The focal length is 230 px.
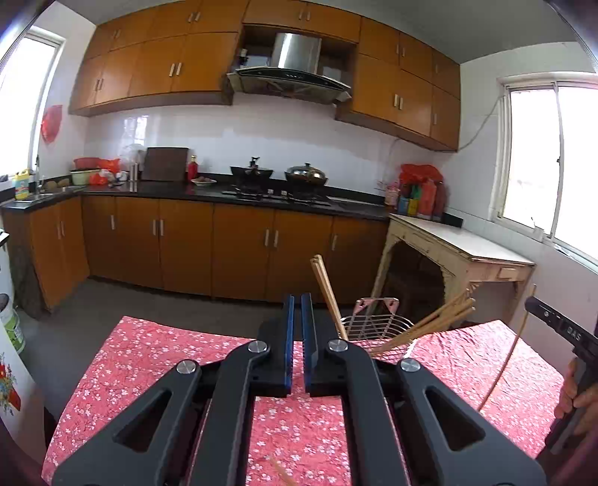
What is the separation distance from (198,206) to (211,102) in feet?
3.03

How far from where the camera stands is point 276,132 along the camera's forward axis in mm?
1726

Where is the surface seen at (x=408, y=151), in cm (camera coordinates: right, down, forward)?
(105.8, -88.2, 192.4)

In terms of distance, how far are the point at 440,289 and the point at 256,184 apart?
4.527 ft

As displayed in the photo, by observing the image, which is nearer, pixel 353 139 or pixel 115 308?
pixel 115 308

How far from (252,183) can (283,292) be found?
2.542 ft

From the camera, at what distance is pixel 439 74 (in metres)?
1.34

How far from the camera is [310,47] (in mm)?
1250

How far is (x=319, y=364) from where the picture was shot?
0.08m

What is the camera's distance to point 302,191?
1.61 metres

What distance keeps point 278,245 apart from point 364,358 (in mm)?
1380

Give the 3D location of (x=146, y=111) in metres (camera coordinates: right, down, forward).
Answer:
(-1.350, -1.172, 1.470)

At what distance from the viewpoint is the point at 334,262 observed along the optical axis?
1544 millimetres

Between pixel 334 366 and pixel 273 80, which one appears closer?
pixel 334 366

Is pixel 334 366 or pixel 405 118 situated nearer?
pixel 334 366

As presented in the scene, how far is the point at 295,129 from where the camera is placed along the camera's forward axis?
68.42 inches

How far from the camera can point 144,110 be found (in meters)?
1.46

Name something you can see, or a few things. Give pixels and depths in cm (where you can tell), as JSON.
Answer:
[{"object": "cream side table", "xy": [467, 247]}, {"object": "stove", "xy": [255, 194], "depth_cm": 146.5}, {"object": "held chopstick", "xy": [509, 356]}, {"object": "basket", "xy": [374, 325]}]
